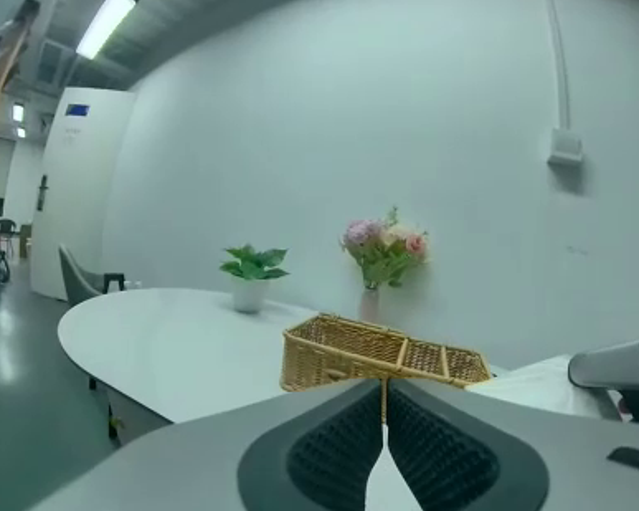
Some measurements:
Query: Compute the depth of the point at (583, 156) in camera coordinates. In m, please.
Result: 0.42 m.
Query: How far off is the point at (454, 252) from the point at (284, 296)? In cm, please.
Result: 59 cm.
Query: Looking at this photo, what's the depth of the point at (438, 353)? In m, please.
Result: 0.39 m.
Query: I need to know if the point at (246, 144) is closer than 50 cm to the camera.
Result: No.
